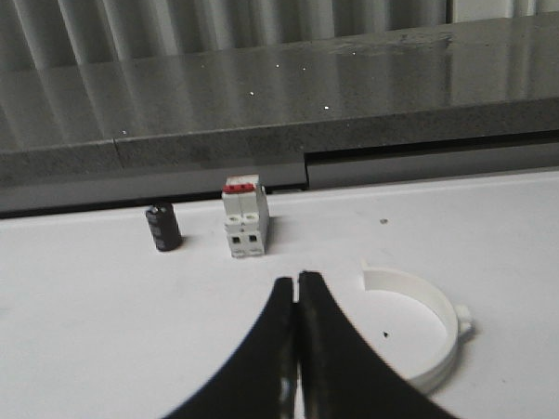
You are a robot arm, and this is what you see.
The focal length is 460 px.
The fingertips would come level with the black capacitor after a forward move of 34.6 centimetres.
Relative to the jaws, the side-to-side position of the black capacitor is 14.7 centimetres left.
